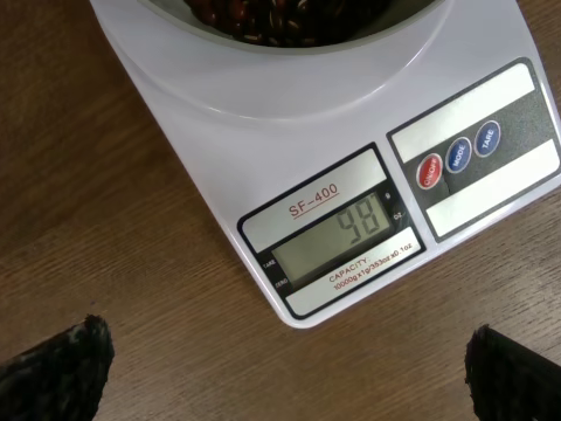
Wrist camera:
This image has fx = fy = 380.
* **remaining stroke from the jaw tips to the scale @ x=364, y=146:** 8 cm.
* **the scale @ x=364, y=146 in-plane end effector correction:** 3 cm to the right / 3 cm up.
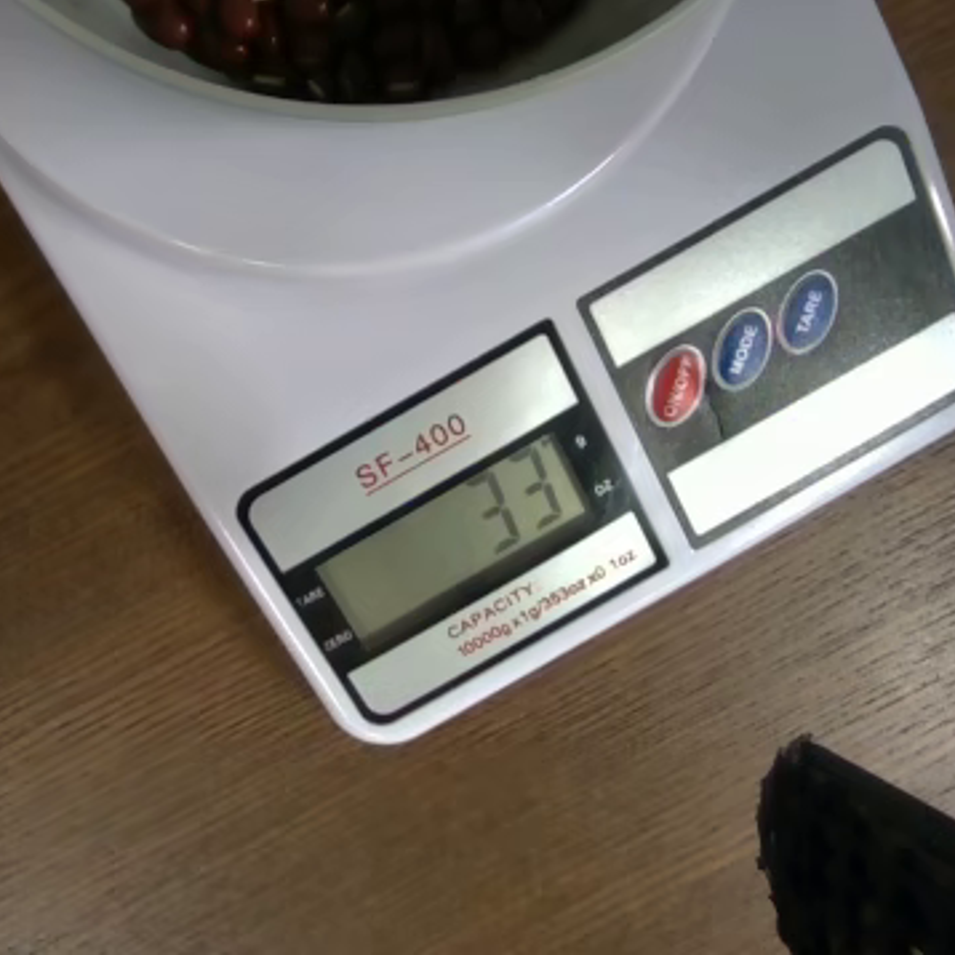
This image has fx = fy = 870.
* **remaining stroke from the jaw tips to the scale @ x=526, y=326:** 8 cm.
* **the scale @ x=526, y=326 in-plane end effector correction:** 3 cm to the right / 3 cm up.
